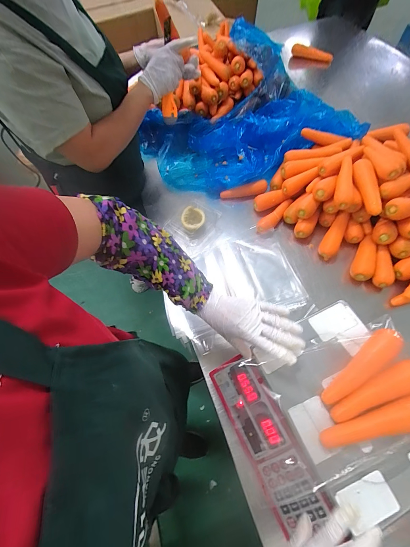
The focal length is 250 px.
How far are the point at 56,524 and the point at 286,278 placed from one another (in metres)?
0.60

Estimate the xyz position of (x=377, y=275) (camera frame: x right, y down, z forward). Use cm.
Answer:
(42.2, 0.4, 60.7)

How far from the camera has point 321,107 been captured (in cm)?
83.4

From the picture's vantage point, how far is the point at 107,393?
0.23 metres

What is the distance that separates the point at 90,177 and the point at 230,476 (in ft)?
4.36

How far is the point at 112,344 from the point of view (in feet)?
0.83

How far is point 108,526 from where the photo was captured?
0.20 meters

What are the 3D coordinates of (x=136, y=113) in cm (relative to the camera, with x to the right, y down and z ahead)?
(-21.9, -51.6, 80.1)

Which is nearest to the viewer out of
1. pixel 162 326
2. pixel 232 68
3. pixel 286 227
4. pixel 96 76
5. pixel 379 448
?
pixel 379 448

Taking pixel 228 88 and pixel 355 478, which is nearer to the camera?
pixel 355 478

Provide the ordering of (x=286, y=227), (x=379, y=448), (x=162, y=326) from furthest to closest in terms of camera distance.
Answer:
(x=162, y=326)
(x=286, y=227)
(x=379, y=448)

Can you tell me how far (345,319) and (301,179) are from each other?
44.6cm

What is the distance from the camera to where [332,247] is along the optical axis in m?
0.67

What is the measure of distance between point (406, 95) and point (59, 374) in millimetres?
1936

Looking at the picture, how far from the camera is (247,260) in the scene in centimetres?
69.1

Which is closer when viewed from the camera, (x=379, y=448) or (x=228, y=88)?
(x=379, y=448)

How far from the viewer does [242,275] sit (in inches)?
25.52

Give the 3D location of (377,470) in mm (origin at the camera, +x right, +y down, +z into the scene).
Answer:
(258, 295, 372)

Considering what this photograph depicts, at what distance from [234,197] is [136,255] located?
53.6 centimetres

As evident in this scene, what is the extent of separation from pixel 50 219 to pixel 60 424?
0.641ft

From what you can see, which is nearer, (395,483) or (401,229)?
(395,483)

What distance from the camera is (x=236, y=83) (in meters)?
1.03

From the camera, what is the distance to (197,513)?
3.468 ft
